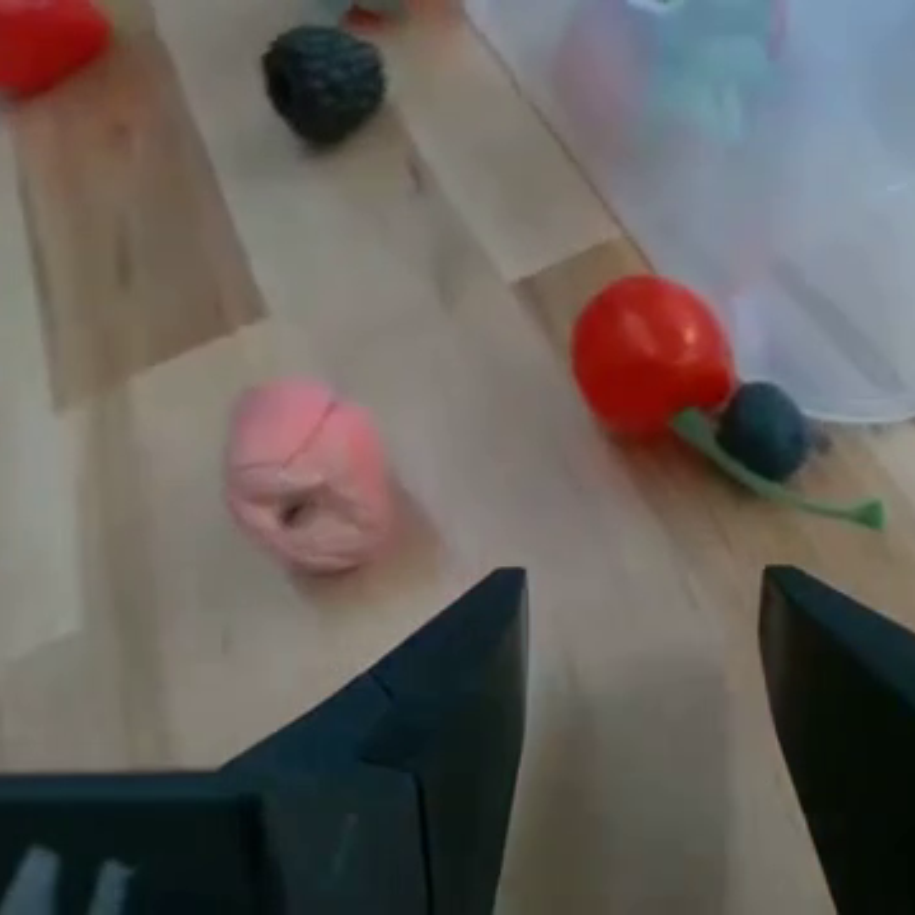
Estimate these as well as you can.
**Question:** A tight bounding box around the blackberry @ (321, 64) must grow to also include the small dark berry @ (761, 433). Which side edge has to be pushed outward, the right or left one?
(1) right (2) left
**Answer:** (1) right

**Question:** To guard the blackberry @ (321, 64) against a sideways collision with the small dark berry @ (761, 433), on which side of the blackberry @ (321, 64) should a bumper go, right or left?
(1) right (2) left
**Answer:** (1) right

